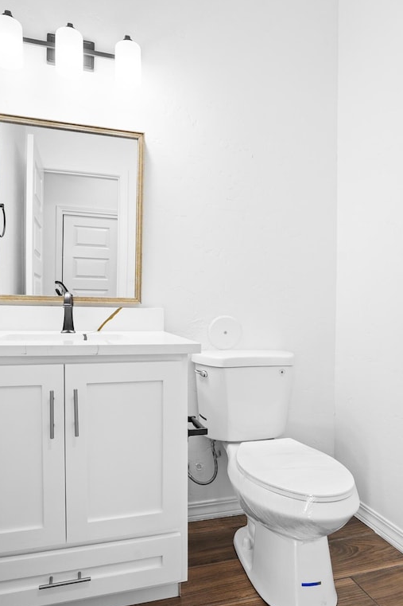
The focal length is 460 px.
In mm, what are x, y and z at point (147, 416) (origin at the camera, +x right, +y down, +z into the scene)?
(-164, 345, 1409)

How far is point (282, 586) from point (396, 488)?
2.13 feet

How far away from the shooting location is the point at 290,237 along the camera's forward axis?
213cm

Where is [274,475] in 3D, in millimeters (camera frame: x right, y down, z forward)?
(226, 528, 1421)

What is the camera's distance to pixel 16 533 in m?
1.30

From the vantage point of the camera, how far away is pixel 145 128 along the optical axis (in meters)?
1.90

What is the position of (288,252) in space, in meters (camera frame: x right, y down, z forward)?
(0.41, -0.24, 2.12)

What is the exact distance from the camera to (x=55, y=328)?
5.88 feet

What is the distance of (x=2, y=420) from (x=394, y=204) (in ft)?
5.26

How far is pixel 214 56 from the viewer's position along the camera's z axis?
78.4 inches

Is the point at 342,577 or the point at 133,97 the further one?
the point at 133,97

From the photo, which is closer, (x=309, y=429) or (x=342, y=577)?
(x=342, y=577)

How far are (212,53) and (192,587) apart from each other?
208cm

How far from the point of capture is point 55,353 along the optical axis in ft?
4.27

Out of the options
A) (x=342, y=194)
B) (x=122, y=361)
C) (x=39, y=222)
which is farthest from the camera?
(x=342, y=194)

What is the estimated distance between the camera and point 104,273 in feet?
6.09

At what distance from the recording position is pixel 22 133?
1753mm

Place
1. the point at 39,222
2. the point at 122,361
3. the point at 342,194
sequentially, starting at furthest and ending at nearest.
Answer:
the point at 342,194
the point at 39,222
the point at 122,361

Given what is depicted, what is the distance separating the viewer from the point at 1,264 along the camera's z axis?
1.74 m

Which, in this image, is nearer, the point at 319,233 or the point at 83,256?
the point at 83,256

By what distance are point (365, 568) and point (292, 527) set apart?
560mm

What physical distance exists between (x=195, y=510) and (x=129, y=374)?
925 mm

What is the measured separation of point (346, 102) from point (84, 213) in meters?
1.33
